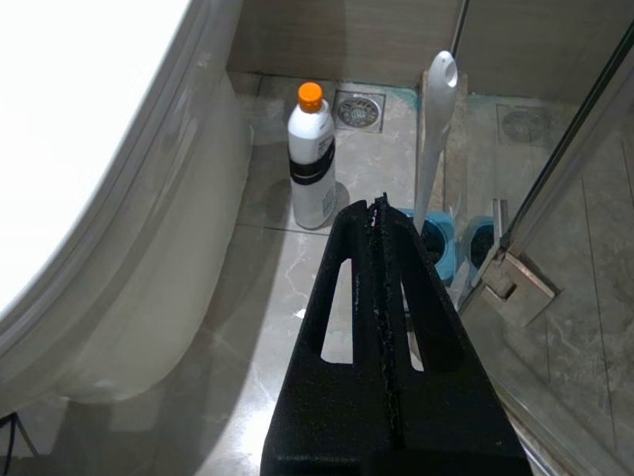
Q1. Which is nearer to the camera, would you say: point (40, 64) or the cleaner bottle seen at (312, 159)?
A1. Point (40, 64), it seems.

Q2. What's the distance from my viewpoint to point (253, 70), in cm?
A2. 100.0 cm or so.

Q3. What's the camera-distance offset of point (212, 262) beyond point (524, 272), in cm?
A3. That's about 37.0 cm.

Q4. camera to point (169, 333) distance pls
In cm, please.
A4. Maybe 68.4 cm.

